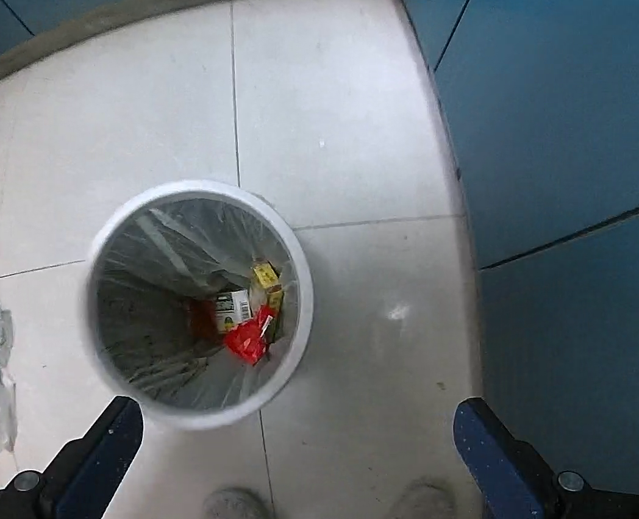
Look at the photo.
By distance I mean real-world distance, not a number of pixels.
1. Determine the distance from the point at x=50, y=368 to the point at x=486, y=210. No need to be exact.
828 mm
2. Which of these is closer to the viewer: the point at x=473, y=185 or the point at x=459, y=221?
the point at x=473, y=185
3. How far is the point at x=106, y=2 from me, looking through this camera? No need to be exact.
613 mm
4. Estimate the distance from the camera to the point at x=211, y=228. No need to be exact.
424 mm
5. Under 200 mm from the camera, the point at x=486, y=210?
no
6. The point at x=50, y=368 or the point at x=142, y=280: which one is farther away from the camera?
the point at x=50, y=368
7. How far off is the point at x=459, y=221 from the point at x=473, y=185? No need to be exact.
124 mm
